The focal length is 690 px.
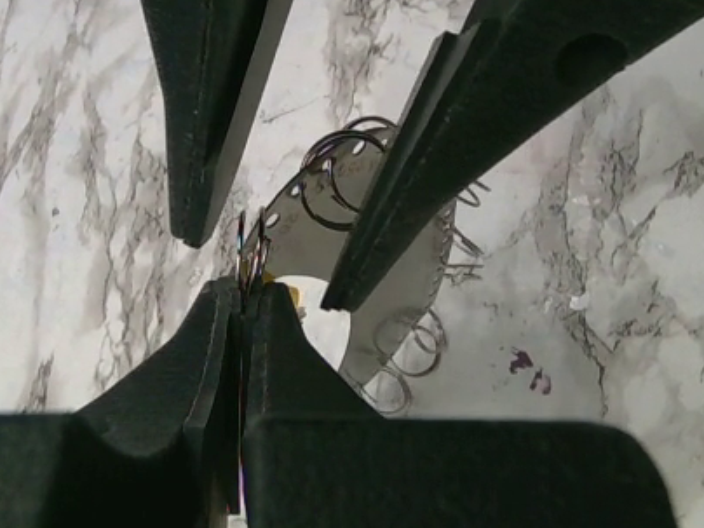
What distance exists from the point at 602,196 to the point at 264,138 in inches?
7.28

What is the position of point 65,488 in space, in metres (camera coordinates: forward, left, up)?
(0.035, 0.015, -0.012)

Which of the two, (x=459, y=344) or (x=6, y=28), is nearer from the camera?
(x=459, y=344)

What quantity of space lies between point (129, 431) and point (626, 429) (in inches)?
9.29

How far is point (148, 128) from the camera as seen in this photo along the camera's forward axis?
43.5 cm

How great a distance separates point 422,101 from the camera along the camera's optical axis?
0.107 meters

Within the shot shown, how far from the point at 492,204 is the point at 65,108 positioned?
0.337 m

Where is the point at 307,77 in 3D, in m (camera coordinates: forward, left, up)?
(0.385, 0.026, 0.107)

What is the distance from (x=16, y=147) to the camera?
0.500 metres

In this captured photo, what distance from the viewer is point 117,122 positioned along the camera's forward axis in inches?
17.76

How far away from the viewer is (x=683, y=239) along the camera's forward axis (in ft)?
0.905

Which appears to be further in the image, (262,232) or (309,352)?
(262,232)

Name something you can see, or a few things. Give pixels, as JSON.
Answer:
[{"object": "thin grey keyring", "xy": [257, 246]}]

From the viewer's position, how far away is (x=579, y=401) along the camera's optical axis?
0.276 meters

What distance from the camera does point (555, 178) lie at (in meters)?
0.305

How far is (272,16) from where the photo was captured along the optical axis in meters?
0.123

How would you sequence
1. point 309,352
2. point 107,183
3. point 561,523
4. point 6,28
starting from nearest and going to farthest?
point 561,523 < point 309,352 < point 107,183 < point 6,28
